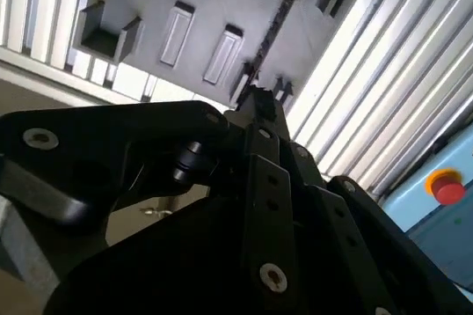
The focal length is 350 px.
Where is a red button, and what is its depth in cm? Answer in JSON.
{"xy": [448, 190], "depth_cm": 34.5}
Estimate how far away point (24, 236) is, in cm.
6.4
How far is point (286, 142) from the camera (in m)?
0.128
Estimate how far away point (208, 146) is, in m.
0.106
